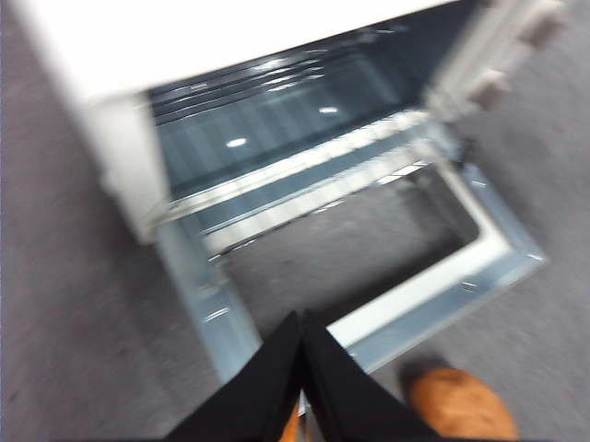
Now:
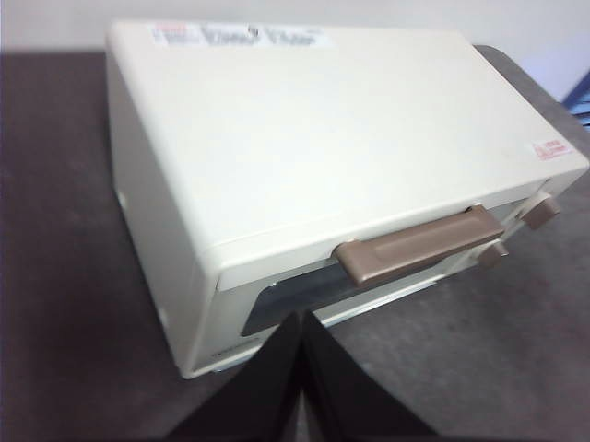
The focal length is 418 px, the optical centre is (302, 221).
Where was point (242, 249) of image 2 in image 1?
[102, 76]
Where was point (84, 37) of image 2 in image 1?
out of view
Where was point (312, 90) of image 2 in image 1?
out of view
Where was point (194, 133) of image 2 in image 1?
out of view
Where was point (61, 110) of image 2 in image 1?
out of view
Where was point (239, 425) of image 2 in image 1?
on the gripper
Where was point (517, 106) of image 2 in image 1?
out of view
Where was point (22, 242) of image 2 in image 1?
out of view
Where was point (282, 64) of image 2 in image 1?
out of view
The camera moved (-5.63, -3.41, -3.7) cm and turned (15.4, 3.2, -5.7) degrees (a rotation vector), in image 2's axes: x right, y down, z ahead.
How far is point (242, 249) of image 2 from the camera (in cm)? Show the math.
Same point in image 1: (102, 76)
Lens distortion: small
Corrected for the turn = (102, 76) rotated by (-15.4, -3.2, 5.7) degrees = (95, 172)
Disparity in x = 95 - 242 = -147 px
Pixels from centre = 95 - 302 = -207 px
Depth = (focal length * move right - pixels from centre * move ahead) / disparity = (418 * (-5.63) - (-207) * (-3.7)) / (-147) = (-2353.34 - 765.9) / (-147) = -3119.24 / (-147) = 21.2 cm
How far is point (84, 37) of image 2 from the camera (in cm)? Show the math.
Same point in image 1: out of view, so can't triangulate
Depth by eye: about 56.1 cm
